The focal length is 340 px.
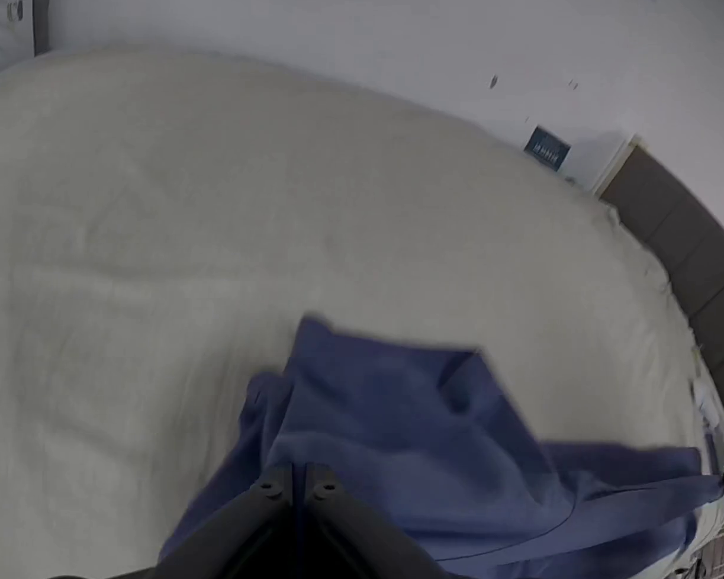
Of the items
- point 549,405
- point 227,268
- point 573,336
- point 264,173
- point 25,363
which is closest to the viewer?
point 25,363

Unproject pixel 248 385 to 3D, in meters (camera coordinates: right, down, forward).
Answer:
(-0.070, 0.060, 0.194)

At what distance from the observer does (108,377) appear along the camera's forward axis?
0.16 m

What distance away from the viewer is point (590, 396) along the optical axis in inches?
13.08

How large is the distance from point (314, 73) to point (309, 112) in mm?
442

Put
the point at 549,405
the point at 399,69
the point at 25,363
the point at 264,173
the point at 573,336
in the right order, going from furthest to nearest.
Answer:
1. the point at 399,69
2. the point at 573,336
3. the point at 264,173
4. the point at 549,405
5. the point at 25,363

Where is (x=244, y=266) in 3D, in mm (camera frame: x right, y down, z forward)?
(-94, -19, 258)

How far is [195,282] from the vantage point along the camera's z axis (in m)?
0.23

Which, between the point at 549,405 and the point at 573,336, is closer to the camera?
the point at 549,405

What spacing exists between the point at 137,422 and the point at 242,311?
0.11 m

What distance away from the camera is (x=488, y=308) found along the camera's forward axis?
34.5 cm

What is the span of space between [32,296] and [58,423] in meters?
0.11

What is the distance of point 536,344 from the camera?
344 millimetres

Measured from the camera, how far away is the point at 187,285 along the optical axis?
22.6cm

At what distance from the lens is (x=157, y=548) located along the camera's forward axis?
0.373ft

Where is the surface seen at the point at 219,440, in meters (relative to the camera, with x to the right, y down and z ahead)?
(-0.080, 0.087, 0.167)

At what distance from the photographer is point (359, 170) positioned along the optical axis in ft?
1.43

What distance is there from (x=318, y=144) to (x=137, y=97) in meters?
0.33

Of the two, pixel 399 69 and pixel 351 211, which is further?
pixel 399 69

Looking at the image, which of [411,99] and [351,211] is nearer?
[351,211]

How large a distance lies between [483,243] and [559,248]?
0.22 meters

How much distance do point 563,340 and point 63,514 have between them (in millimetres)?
494

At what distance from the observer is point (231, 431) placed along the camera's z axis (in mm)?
173
